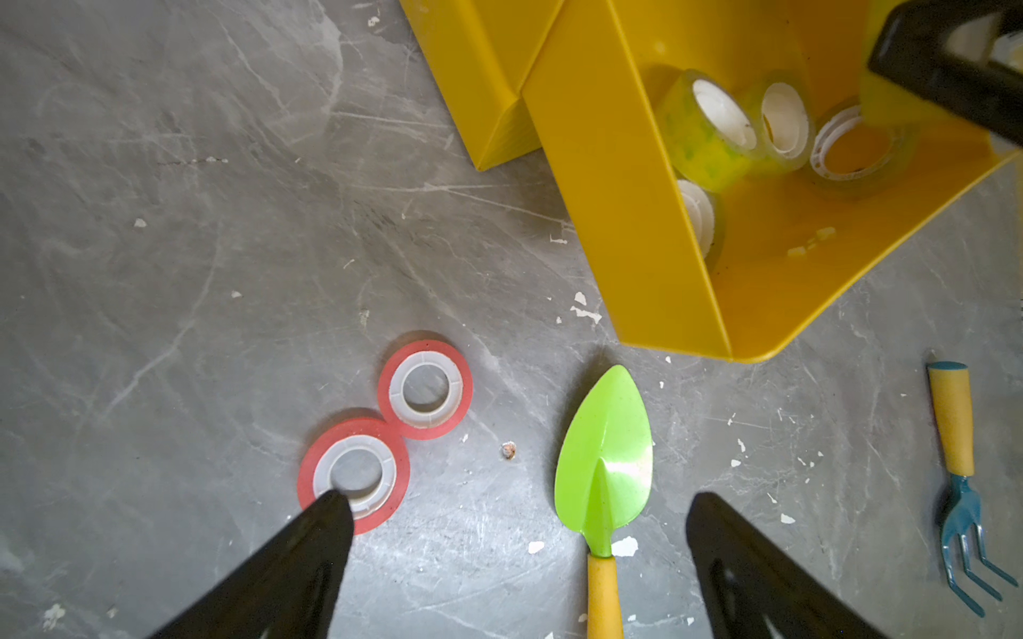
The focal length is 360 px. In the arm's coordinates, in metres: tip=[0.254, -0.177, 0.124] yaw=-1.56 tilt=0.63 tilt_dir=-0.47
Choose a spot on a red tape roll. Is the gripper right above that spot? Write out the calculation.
Red tape roll: at (417, 424)
Going straight down, the gripper lands at: (448, 421)
Error right in the picture ≈ -0.017 m
Error up in the picture ≈ -0.001 m
Picture right, in the arm's axes = (cos(yaw), sin(yaw)) = (cos(-1.56), sin(-1.56)) = (0.011, -1.000)
Picture up, in the arm's axes = (-sin(yaw), cos(yaw)) = (1.000, 0.011)
Move = error right × picture right + error up × picture up = -0.017 × (0.011, -1.000) + (-0.001) × (1.000, 0.011) = (-0.001, 0.017) m
Target = tip + move = (0.254, -0.177) + (-0.001, 0.017) = (0.253, -0.160) m
Length of the move = √((-0.001)² + 0.017²) = 0.017 m
Lined up (within 0.02 m)? 0.017 < 0.02, so yes
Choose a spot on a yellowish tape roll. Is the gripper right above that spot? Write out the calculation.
Yellowish tape roll: at (776, 103)
Going straight down, the gripper lands at: (448, 421)
Error right in the picture ≈ 0.151 m
Error up in the picture ≈ 0.156 m
Picture right, in the arm's axes = (cos(yaw), sin(yaw)) = (cos(-1.56), sin(-1.56)) = (0.011, -1.000)
Picture up, in the arm's axes = (-sin(yaw), cos(yaw)) = (1.000, 0.011)
Move = error right × picture right + error up × picture up = 0.151 × (0.011, -1.000) + 0.156 × (1.000, 0.011) = (0.158, -0.149) m
Target = tip + move = (0.254, -0.177) + (0.158, -0.149) = (0.412, -0.326) m
Length of the move = √(0.158² + (-0.149)²) = 0.217 m
Lined up (within 0.02 m)? 0.217 ≥ 0.02, so no
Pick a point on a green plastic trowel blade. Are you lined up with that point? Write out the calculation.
Green plastic trowel blade: at (605, 462)
Going straight down, the gripper lands at: (448, 421)
Error right in the picture ≈ 0.106 m
Error up in the picture ≈ -0.033 m
Picture right, in the arm's axes = (cos(yaw), sin(yaw)) = (cos(-1.56), sin(-1.56)) = (0.011, -1.000)
Picture up, in the arm's axes = (-sin(yaw), cos(yaw)) = (1.000, 0.011)
Move = error right × picture right + error up × picture up = 0.106 × (0.011, -1.000) + (-0.033) × (1.000, 0.011) = (-0.032, -0.106) m
Target = tip + move = (0.254, -0.177) + (-0.032, -0.106) = (0.222, -0.283) m
Length of the move = √((-0.032)² + (-0.106)²) = 0.111 m
Lined up (within 0.02 m)? 0.111 ≥ 0.02, so no
